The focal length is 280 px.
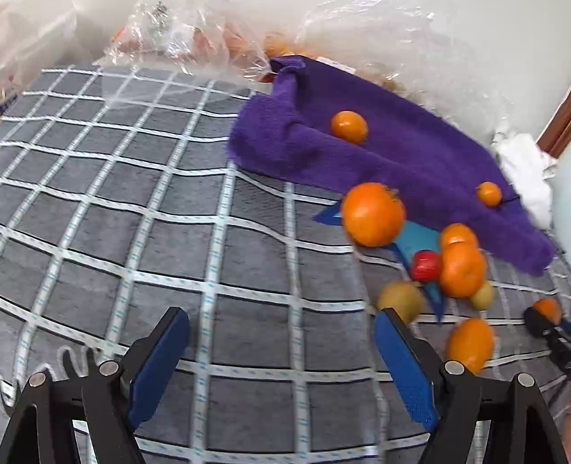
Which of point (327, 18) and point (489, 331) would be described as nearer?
point (489, 331)

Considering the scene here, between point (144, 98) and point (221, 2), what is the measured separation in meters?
0.20

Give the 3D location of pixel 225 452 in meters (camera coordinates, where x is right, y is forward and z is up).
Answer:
(-0.024, 0.083, -0.087)

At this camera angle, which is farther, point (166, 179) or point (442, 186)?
point (442, 186)

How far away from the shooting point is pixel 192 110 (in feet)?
0.71

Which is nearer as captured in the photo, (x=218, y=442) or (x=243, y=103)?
(x=218, y=442)

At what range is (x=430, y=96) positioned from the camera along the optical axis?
1.197ft

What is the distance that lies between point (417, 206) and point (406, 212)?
0.40 inches

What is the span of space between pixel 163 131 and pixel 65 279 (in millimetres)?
136

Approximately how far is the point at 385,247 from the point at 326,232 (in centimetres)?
4.7

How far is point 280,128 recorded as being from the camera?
16.9 centimetres

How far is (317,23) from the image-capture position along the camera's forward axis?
330 mm

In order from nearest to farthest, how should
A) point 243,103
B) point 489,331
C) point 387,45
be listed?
1. point 489,331
2. point 243,103
3. point 387,45

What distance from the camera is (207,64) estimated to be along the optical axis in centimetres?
24.5

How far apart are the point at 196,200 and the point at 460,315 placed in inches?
7.81

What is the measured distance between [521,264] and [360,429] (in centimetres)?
28.0

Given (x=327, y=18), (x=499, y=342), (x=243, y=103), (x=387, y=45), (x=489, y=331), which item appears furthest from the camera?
(x=387, y=45)

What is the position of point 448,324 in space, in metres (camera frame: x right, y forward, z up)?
(0.113, 0.161, -0.063)

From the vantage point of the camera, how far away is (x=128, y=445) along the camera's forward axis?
4.0cm

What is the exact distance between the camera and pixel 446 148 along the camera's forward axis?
1.146 ft

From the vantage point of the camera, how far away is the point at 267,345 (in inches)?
4.67

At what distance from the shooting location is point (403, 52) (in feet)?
1.20

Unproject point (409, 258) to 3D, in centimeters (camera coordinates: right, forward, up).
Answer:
(9.1, 18.7, -1.9)
